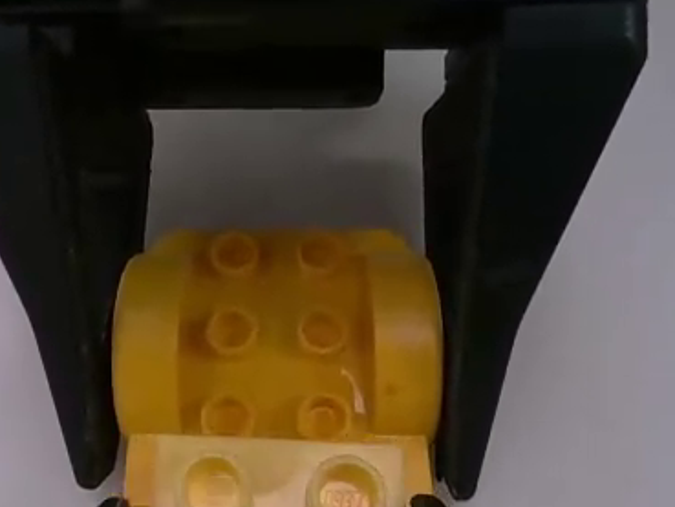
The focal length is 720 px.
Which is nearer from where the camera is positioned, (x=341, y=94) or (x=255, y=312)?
(x=255, y=312)

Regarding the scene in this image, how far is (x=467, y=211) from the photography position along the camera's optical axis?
0.351ft

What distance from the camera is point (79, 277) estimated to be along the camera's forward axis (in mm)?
109

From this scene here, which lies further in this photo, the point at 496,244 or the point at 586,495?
the point at 586,495

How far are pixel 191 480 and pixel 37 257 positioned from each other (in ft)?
0.145

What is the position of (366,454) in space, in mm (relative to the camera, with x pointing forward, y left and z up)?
(93, -4, -26)

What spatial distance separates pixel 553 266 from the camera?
0.167m

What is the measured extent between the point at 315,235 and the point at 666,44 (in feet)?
0.465

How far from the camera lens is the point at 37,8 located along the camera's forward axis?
97 mm

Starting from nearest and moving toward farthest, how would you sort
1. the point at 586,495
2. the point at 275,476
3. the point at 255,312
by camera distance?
the point at 275,476, the point at 255,312, the point at 586,495

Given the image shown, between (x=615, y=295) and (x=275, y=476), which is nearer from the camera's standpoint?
(x=275, y=476)

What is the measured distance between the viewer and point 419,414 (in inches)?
4.27

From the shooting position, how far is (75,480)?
4.88 inches

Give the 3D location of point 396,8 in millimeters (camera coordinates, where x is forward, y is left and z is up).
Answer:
(99, -8, 33)

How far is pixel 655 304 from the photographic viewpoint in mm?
163

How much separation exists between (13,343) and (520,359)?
11.0cm

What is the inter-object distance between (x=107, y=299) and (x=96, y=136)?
0.028 metres

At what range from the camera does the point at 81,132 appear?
11.0 centimetres

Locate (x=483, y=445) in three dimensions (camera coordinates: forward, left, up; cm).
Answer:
(12.0, -2.4, -3.2)

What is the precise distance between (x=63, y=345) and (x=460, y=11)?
0.257 ft

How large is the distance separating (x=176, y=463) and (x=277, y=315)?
29mm

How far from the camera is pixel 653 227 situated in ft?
0.572

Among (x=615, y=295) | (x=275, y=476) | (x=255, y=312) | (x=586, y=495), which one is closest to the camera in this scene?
(x=275, y=476)
